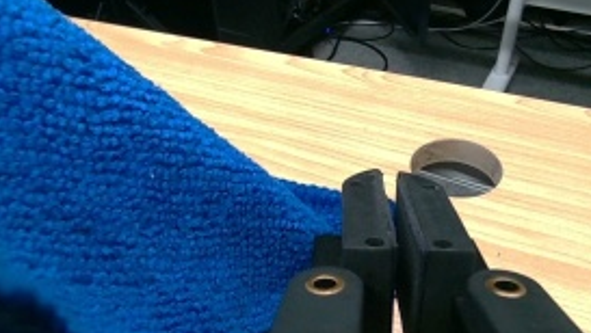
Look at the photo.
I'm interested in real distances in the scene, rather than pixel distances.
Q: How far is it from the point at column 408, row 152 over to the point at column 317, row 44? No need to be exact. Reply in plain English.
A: Best guess: 1.6 m.
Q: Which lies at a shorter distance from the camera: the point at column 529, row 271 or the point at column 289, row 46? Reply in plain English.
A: The point at column 529, row 271 is closer to the camera.
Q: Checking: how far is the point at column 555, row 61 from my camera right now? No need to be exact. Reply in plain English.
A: Roughly 1.5 m from the viewpoint.
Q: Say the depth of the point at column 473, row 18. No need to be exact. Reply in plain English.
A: 1.7 m.
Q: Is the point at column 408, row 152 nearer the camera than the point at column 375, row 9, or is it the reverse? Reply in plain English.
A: The point at column 408, row 152 is closer.
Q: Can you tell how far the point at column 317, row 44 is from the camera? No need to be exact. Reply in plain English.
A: The point at column 317, row 44 sits about 1.8 m away.
